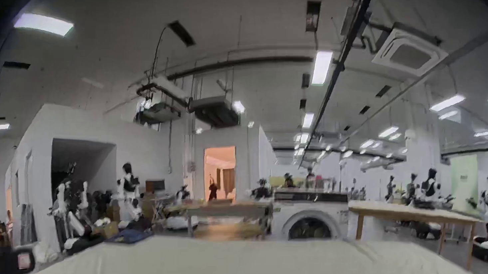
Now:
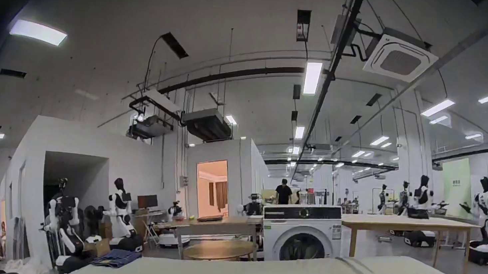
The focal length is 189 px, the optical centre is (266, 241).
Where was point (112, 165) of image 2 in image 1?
[119, 151]
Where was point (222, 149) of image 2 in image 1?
[230, 135]
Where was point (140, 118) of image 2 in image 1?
[148, 104]
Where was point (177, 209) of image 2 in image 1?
[186, 193]
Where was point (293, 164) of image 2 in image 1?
[301, 151]
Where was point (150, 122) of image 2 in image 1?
[157, 108]
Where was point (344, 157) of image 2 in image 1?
[353, 146]
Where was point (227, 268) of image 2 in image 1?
[237, 247]
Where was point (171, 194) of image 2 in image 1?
[178, 179]
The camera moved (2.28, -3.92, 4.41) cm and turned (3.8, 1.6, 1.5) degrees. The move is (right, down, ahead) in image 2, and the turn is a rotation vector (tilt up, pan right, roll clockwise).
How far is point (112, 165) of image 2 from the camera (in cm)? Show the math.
Match in image 1: (119, 151)
Lens distortion: too large to triangulate
Depth ≈ 358.5 cm
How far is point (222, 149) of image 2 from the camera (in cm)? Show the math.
Match in image 1: (230, 135)
Lens distortion: too large to triangulate
Depth ≈ 586.9 cm
